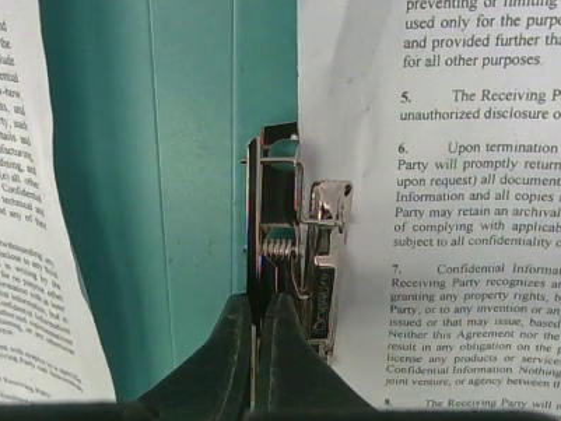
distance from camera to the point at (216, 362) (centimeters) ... 9.6
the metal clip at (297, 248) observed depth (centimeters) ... 14.9
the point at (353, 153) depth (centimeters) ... 15.5
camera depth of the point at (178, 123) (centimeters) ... 15.8
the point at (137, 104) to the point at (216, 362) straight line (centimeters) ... 9.0
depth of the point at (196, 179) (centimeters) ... 16.4
